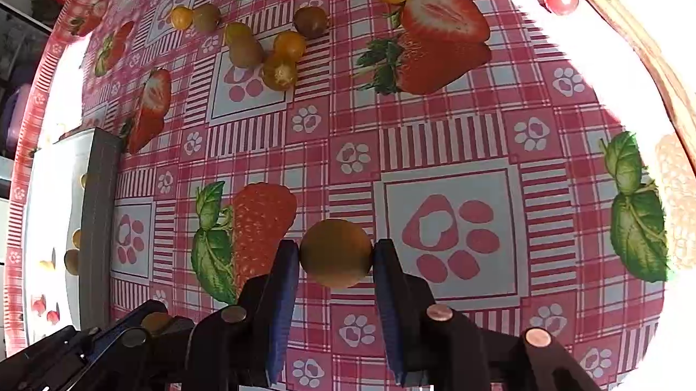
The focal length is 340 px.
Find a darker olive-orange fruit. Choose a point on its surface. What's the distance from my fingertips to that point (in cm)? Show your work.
Where the fingertips would meet: pixel (336, 259), depth ≈ 12.9 cm
Darker olive-orange fruit: pixel (336, 253), depth ≈ 11.4 cm
Ahead = object depth − fingertip depth = 11.4 − 12.9 = -1.5 cm
Right of the fingertips ≈ 0.0 cm
Down from the fingertips ≈ -0.7 cm
Distance = √(ahead² + right² + down²) = √((-1.5)² + 0.0² + (-0.7)²) = 1.7 cm
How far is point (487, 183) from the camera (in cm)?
15.2
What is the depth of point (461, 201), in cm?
15.5
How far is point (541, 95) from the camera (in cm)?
15.0
